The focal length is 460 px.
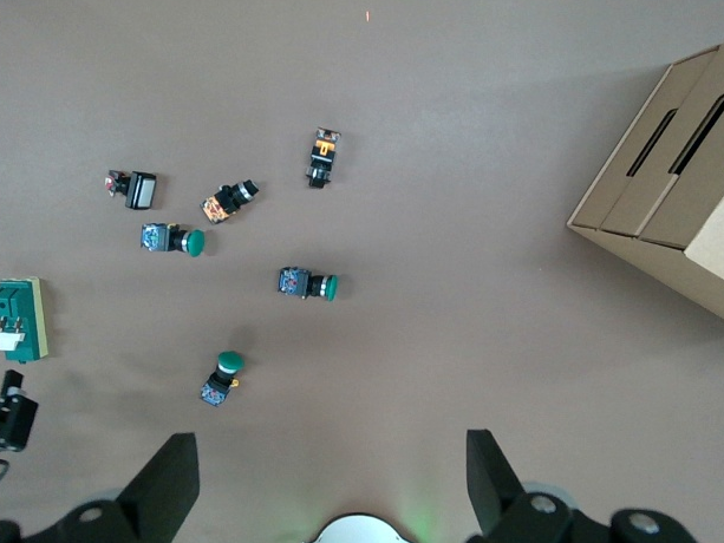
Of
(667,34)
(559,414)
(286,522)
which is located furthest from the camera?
(286,522)

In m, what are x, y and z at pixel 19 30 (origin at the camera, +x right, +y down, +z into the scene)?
(-0.459, -0.324, 0.609)

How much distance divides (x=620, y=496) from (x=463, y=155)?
58.7 centimetres

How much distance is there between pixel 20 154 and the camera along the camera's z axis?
64.1cm

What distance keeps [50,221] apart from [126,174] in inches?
5.47

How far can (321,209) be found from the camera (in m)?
0.641

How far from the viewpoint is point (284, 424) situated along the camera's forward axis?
708 millimetres

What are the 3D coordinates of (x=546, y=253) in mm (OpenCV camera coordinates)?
(260, -26, 642)

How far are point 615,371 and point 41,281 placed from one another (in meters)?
0.865

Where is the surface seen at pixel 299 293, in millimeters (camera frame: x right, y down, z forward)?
(-87, 30, 636)

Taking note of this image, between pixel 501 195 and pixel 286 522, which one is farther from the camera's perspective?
pixel 286 522

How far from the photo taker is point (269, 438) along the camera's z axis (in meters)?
0.714

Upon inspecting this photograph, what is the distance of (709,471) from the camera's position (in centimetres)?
69.8

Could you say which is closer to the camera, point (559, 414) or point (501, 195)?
point (501, 195)

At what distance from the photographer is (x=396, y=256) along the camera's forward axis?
65.1 centimetres

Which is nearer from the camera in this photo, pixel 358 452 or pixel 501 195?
pixel 501 195

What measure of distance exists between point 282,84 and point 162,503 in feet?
1.912

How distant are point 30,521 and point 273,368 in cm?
50.7

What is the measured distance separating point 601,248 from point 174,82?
0.632 metres

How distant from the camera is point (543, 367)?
0.675 m

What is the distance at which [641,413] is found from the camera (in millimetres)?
684

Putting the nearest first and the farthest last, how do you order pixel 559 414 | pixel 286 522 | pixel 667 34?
1. pixel 667 34
2. pixel 559 414
3. pixel 286 522

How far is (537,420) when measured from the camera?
2.271 feet
